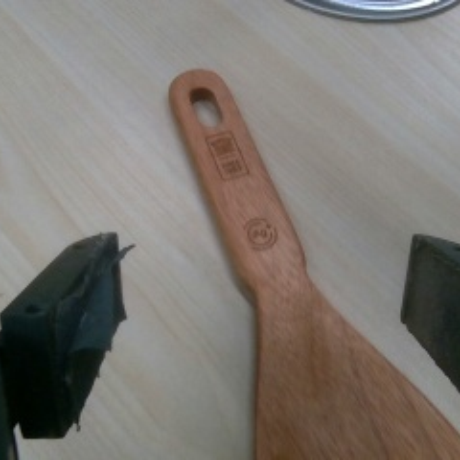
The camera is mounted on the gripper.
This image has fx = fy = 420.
the wooden utensil handle at (259,234), width
Answer in inches. Number only. -> 0.9
What's the distance to the wooden spatula from the camera position in inches? Number only. -> 5.0
